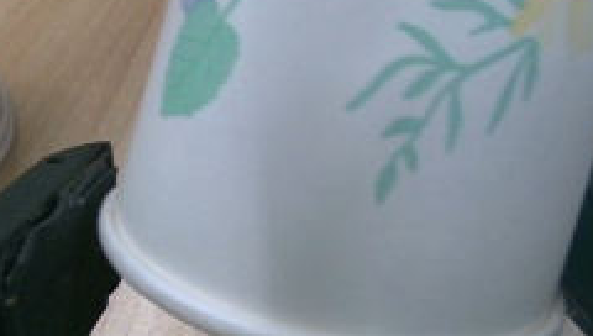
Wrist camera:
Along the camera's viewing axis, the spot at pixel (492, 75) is 6.1 cm out.
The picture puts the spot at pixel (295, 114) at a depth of 6.2 cm.
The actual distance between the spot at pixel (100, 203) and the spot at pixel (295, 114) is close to 4.2 cm.
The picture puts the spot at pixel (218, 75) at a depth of 6.4 cm.
